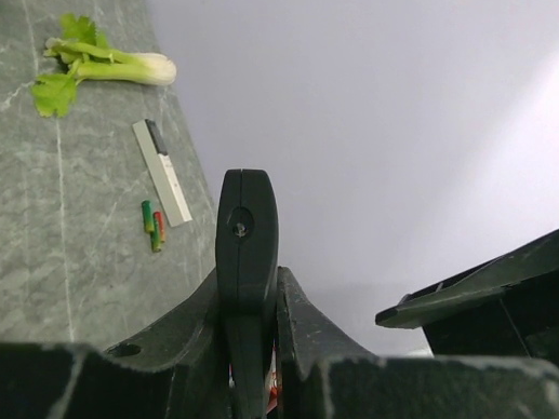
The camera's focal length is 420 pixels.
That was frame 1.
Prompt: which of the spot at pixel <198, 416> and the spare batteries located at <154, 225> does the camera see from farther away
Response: spare batteries located at <154, 225>

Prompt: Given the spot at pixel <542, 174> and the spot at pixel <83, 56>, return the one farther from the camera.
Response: spot at pixel <542, 174>

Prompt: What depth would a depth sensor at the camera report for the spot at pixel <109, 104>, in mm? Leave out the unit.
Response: 545

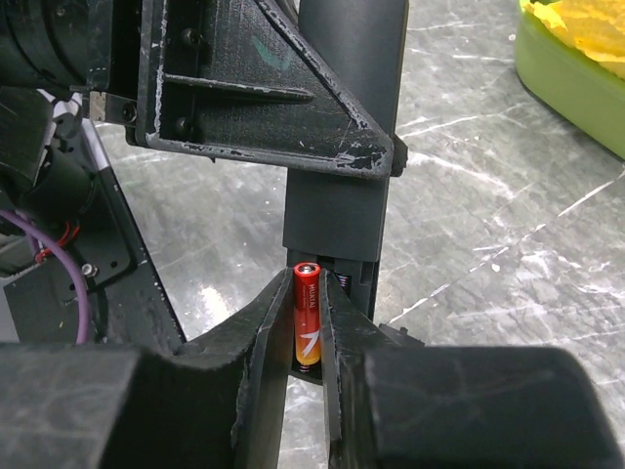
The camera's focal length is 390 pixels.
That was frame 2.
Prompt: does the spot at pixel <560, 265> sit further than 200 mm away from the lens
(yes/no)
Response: Yes.

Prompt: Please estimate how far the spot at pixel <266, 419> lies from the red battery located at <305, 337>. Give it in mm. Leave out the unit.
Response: 44

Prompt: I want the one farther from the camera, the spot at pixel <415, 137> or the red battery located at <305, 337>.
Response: spot at pixel <415, 137>

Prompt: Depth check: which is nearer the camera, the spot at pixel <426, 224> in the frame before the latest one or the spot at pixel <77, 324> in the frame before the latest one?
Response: spot at pixel <77, 324> in the frame before the latest one

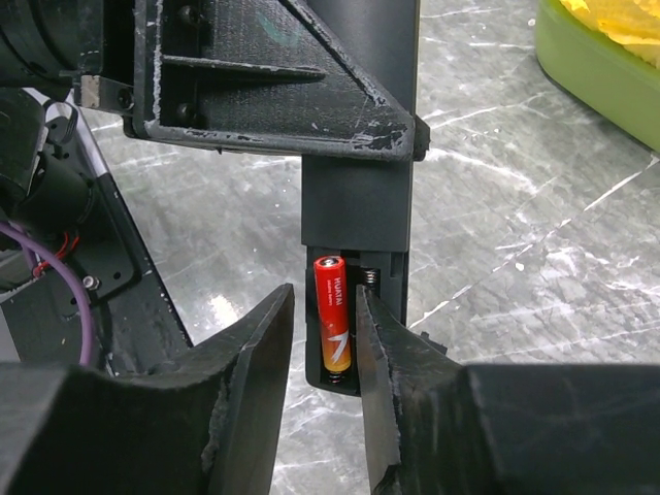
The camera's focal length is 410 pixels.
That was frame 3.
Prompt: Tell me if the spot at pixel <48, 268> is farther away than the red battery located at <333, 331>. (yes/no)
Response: Yes.

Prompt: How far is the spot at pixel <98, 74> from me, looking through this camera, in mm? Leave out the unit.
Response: 123

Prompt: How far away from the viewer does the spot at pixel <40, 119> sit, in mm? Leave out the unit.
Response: 284

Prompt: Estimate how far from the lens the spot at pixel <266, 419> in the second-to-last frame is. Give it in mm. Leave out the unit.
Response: 105

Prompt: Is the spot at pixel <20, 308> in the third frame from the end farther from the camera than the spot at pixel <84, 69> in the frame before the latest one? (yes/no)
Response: Yes.

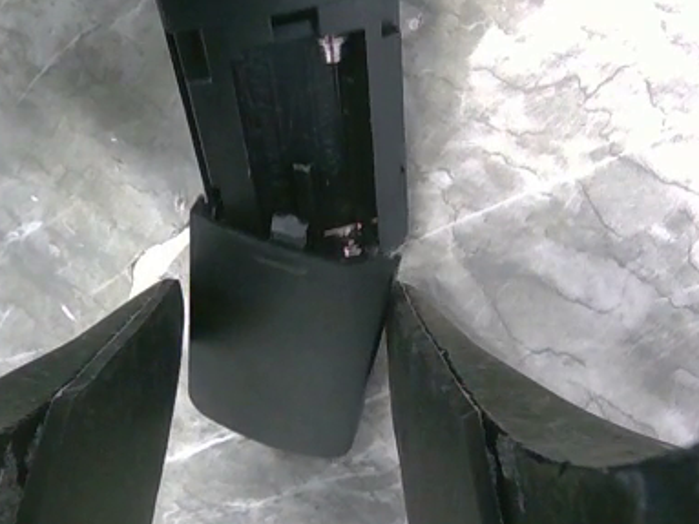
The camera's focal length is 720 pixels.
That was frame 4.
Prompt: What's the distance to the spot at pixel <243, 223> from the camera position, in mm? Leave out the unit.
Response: 132

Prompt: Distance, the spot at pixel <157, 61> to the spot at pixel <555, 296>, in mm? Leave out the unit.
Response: 98

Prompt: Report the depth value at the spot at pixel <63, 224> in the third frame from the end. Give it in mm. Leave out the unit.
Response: 350

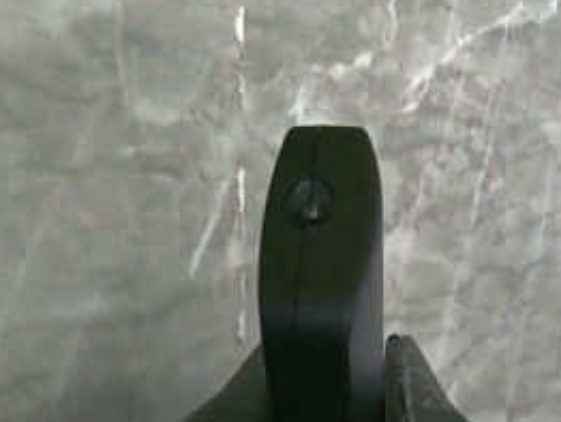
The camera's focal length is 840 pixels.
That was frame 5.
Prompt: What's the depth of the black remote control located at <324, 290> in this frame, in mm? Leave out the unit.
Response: 88

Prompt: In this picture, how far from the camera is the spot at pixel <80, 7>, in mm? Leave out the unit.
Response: 184

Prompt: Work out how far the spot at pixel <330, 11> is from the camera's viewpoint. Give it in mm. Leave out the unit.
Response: 230

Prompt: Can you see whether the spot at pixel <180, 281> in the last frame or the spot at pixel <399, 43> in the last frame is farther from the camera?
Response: spot at pixel <399, 43> in the last frame

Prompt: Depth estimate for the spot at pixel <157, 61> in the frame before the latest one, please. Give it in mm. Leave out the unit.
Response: 154

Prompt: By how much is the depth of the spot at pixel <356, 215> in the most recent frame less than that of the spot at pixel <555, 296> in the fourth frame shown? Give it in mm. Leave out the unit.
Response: 52

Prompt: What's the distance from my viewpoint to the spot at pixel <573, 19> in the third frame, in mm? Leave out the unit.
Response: 295

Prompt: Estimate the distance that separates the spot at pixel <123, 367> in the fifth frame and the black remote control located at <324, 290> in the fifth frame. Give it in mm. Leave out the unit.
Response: 99

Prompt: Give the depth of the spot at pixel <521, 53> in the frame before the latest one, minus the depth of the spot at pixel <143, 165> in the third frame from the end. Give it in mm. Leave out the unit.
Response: -247

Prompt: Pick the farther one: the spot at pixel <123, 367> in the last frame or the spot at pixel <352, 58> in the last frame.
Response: spot at pixel <352, 58> in the last frame

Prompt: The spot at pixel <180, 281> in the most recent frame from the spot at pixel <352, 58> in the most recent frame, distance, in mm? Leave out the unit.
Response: 83

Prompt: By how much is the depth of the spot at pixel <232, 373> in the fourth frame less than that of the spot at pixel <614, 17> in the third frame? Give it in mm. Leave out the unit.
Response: 104

